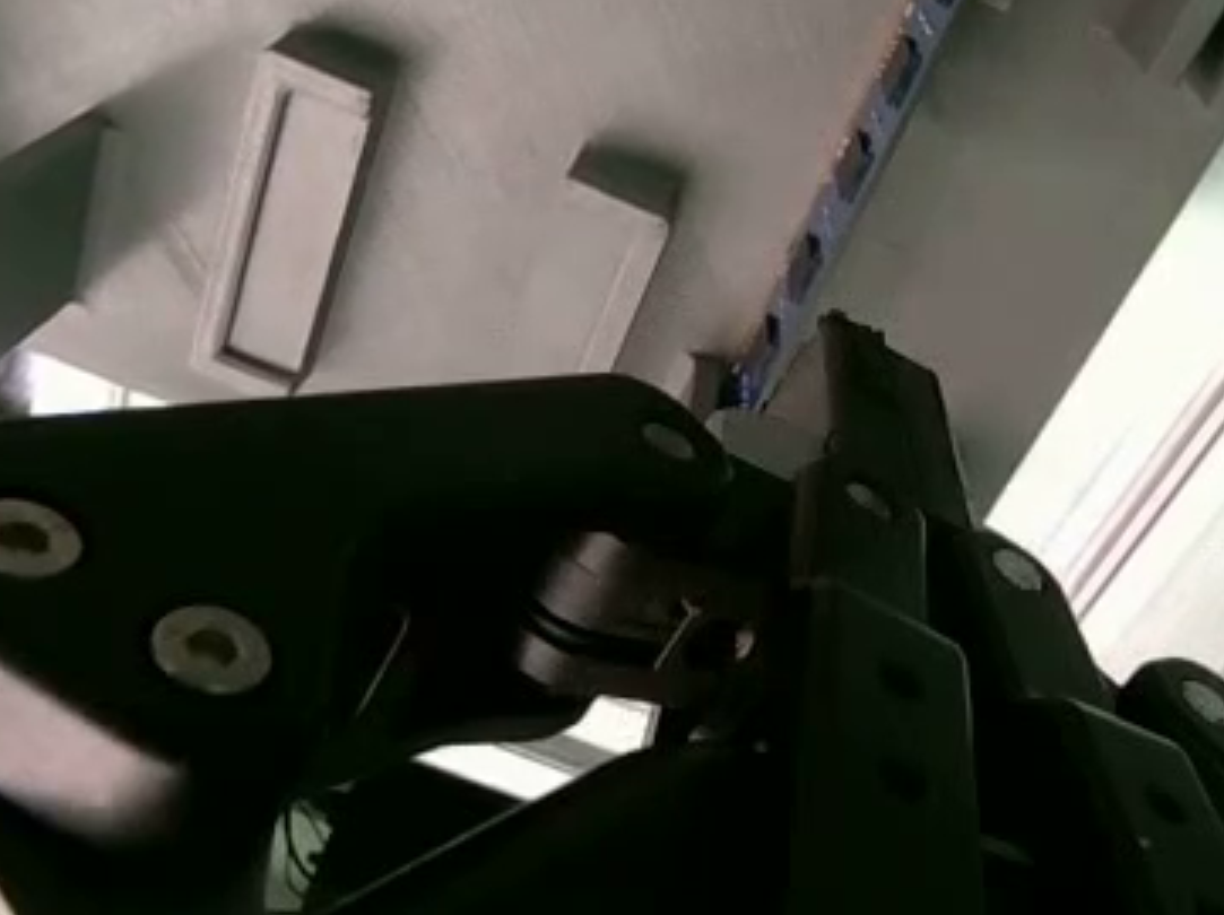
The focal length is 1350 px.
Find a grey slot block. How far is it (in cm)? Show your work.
Location: (323, 86)
Edges: (232, 194), (349, 227)
Apparent size = √((349 - 232)² + (227 - 194)²) = 122 px
Physical size ≈ 1.8 cm
Depth = focal length × physical size / apparent size = 1350 × 1.8 / 122 = 19.9 cm
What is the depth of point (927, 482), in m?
0.133
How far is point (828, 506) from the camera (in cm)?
11.6
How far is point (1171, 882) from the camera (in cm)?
8.3
